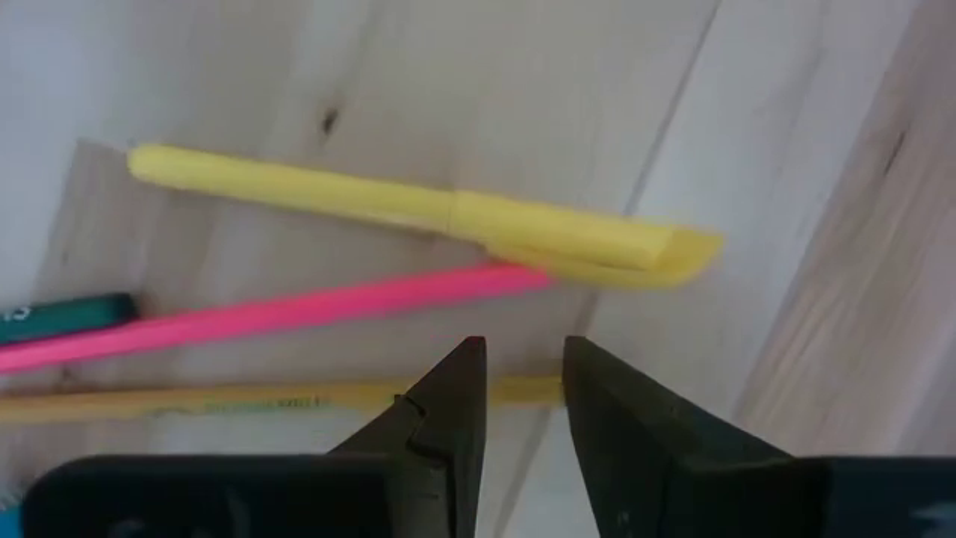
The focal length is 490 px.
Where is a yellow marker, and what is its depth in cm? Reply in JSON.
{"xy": [608, 251], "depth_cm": 11.2}
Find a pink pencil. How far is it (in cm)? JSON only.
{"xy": [323, 307], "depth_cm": 11.9}
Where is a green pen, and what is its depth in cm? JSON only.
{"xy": [38, 322], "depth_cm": 11.8}
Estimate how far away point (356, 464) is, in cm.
3.5
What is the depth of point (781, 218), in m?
0.119
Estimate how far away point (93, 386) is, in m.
0.125
